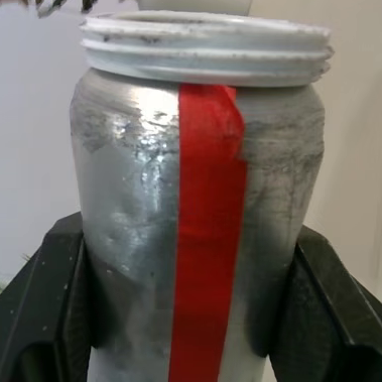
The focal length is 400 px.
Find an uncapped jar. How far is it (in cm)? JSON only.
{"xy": [198, 247], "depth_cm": 6.2}
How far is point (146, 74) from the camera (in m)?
0.060
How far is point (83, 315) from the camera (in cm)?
7.2
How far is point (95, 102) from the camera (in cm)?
6.5
